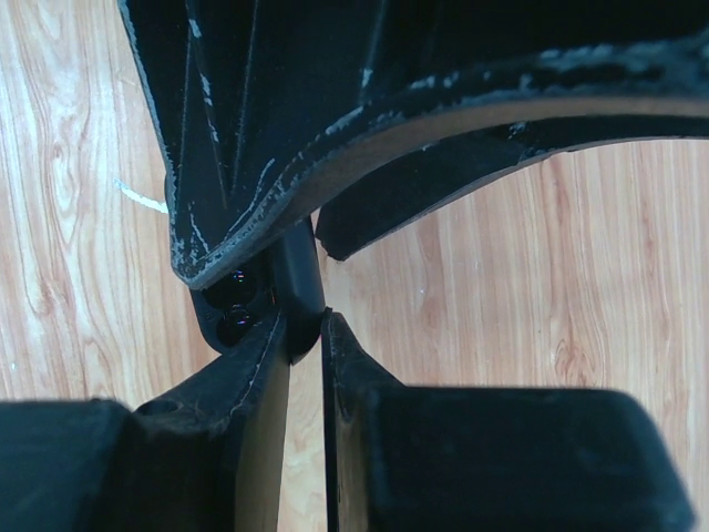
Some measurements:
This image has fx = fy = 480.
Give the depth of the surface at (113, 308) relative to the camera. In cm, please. 22.8 centimeters
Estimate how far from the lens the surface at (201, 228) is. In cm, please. 10.8 centimeters
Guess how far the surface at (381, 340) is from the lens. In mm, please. 281 millimeters
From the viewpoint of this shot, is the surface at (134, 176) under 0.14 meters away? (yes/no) no
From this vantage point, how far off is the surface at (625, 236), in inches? 13.5 inches
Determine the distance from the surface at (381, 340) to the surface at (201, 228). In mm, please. 188 millimeters
